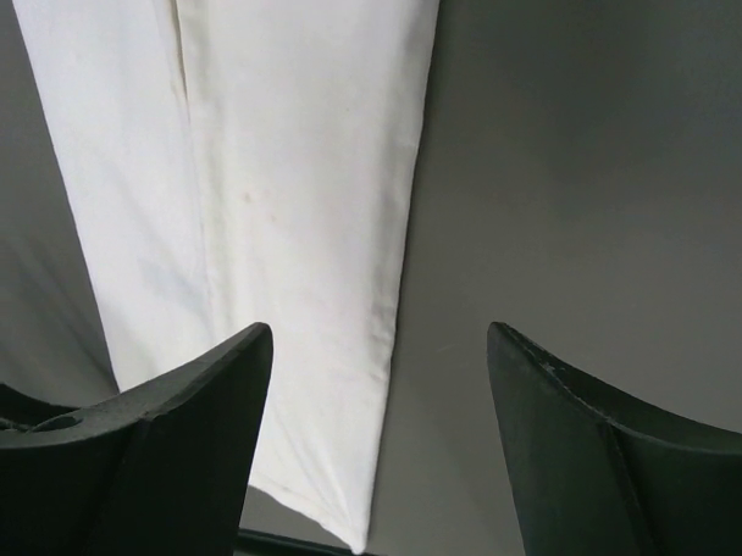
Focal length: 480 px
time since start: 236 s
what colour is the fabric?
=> white
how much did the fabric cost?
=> can't tell from the photo
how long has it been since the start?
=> 236 s
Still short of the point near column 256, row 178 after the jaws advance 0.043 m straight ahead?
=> Yes.
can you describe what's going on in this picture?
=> a long piece of pale fabric with a fold or seam running along it lies across a plain grey surface. two dark gripper fingers reach in from the bottom corners, and the left one overlaps part of the fabric.
